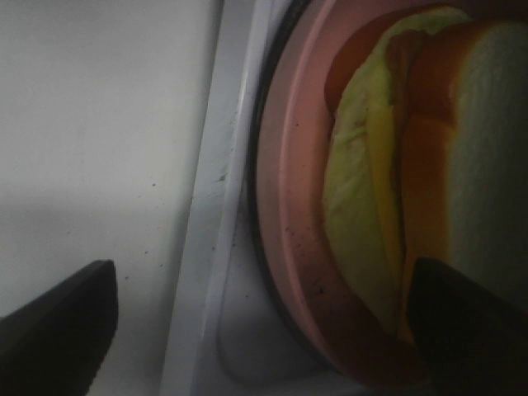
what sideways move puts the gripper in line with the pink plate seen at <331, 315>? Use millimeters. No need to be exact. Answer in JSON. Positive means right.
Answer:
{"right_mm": 33}
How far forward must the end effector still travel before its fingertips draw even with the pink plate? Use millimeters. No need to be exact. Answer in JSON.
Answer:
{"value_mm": 58}
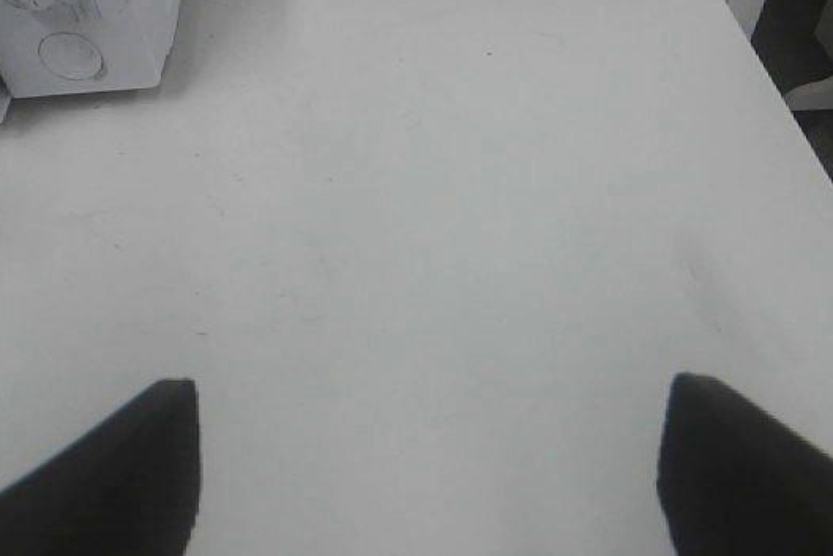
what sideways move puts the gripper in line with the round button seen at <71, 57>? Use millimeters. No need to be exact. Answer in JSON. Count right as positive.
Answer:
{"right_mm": -208}
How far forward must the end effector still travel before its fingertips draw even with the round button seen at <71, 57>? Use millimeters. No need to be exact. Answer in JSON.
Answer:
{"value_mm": 386}
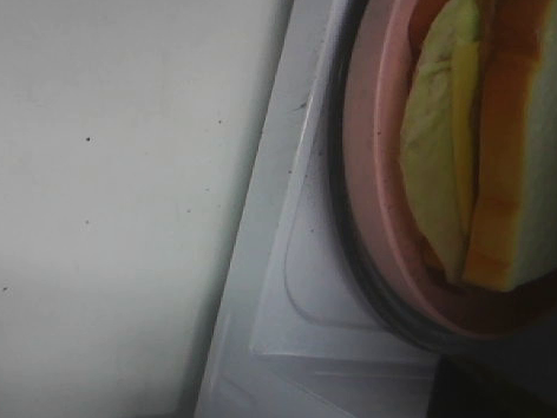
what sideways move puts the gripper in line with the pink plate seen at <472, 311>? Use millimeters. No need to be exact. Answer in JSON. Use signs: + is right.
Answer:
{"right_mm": 128}
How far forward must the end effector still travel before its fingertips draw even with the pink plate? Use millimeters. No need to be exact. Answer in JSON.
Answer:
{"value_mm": 150}
